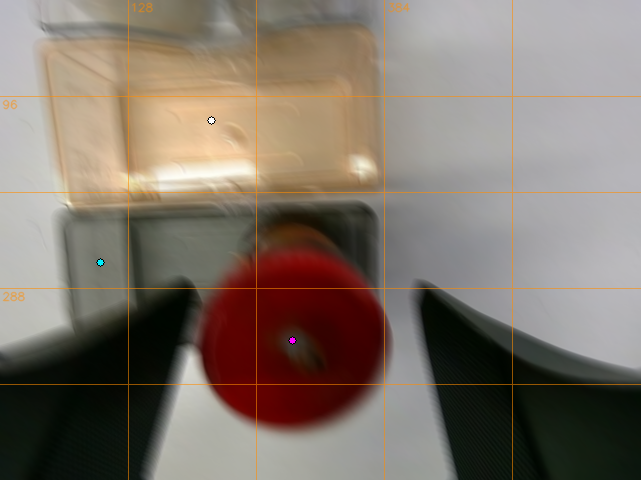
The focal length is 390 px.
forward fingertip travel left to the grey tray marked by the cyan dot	5 centimeters.
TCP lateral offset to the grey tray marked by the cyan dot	12 centimeters to the left.
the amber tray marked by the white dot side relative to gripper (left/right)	Left.
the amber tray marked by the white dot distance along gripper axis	14 centimeters.
